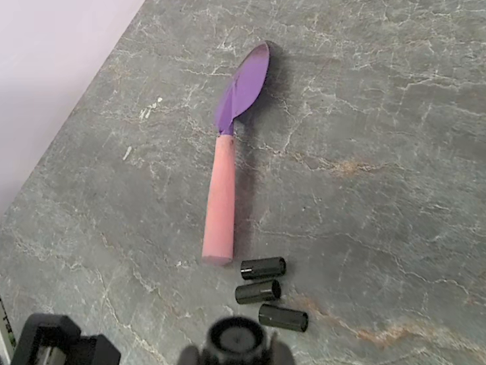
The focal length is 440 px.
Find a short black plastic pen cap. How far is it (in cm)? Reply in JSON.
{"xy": [261, 268], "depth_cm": 33.6}
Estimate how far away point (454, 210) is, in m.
0.285
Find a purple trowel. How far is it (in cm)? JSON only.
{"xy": [243, 89], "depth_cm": 40.8}
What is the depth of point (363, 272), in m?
0.302
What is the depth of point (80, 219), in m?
0.509
